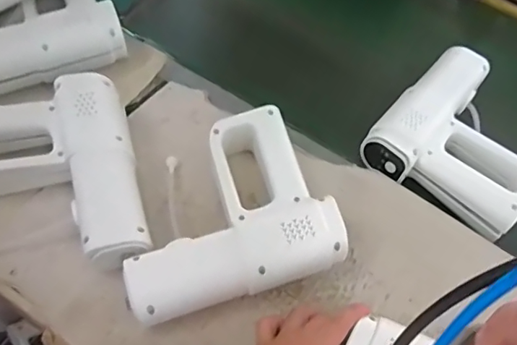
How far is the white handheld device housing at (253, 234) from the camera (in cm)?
48.7
